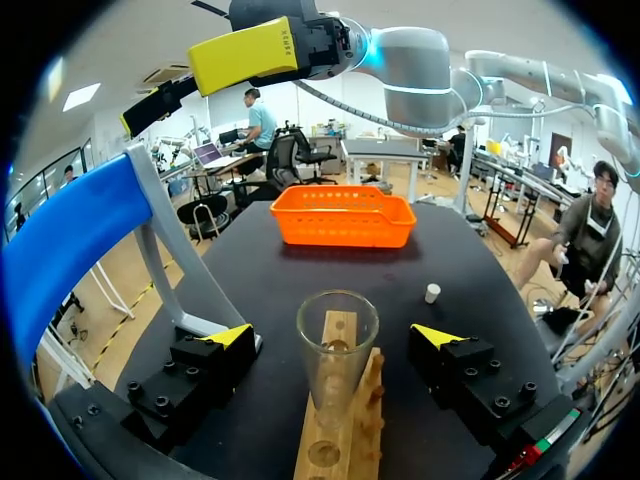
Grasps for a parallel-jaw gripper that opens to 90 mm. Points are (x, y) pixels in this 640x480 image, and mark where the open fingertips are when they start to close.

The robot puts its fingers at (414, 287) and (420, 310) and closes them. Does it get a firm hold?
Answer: No

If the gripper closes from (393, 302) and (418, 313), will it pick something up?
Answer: No

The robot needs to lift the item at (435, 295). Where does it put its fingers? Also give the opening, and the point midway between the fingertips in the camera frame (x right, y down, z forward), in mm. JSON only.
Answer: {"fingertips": [[418, 293], [442, 302]], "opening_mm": 42, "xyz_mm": [161, 78, 308]}

